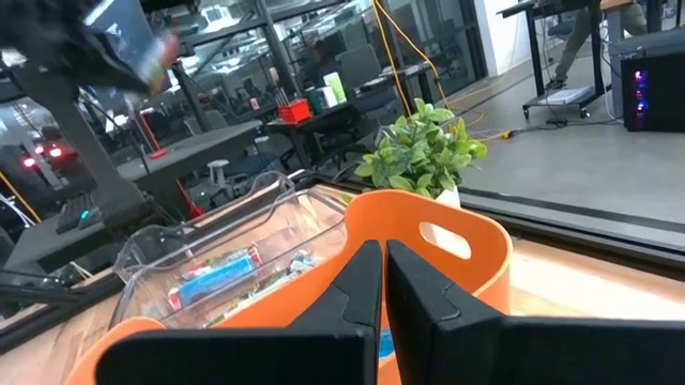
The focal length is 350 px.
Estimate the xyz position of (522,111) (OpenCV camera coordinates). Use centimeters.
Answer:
(172.4, -80.0, 338.3)

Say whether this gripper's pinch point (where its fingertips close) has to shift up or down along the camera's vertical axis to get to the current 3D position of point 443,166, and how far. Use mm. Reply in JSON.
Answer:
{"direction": "up", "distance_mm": 48}

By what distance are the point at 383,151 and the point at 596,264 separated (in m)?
0.237

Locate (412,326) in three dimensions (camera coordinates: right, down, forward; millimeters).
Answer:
(13, 27, 71)

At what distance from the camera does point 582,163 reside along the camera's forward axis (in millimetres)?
2265

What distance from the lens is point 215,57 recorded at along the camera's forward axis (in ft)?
10.898

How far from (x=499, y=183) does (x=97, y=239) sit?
226.2cm

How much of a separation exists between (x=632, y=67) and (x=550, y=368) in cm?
302.1

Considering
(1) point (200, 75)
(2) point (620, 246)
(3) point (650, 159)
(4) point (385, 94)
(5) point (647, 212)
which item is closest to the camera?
(2) point (620, 246)

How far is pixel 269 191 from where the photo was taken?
76.9 centimetres

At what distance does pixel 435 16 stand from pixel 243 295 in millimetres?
4549

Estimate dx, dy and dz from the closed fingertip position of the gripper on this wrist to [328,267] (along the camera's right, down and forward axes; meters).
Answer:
(-0.030, 0.059, 0.252)

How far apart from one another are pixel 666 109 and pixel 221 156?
2696 mm

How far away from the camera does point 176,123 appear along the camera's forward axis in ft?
8.399

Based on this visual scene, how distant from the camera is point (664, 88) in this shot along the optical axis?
2151 mm

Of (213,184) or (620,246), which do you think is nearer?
(620,246)

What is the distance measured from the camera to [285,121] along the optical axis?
253.8 centimetres

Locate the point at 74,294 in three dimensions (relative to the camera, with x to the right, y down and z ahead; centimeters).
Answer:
(-46.6, 17.3, 58.8)

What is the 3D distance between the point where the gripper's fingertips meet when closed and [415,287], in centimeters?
3.8

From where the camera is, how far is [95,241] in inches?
37.59

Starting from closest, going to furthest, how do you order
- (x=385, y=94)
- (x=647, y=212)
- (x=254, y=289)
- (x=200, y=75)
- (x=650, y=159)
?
(x=254, y=289)
(x=647, y=212)
(x=650, y=159)
(x=385, y=94)
(x=200, y=75)

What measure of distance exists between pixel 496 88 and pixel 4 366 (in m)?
4.710

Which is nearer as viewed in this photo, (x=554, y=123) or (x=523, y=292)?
(x=523, y=292)

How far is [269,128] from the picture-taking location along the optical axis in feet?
8.493

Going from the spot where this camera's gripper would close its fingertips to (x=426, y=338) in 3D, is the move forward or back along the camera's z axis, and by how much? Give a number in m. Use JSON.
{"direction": "back", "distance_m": 0.047}

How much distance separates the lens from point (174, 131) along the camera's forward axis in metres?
2.564

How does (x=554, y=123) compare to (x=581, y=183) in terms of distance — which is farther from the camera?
(x=554, y=123)
